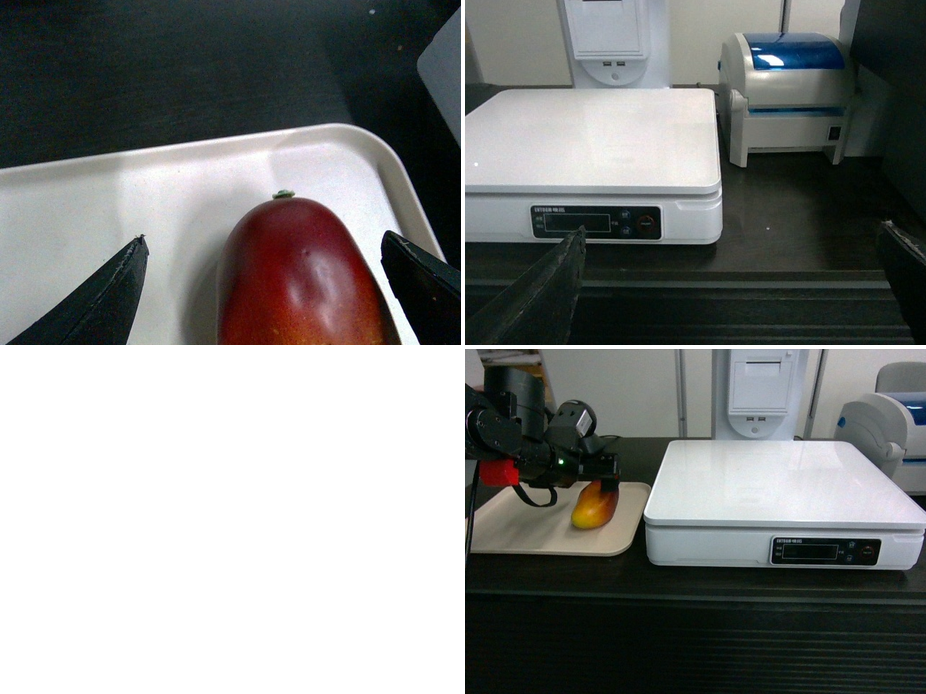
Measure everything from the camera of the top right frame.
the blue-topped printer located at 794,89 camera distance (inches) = 18.8
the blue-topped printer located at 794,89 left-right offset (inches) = right by 4.7
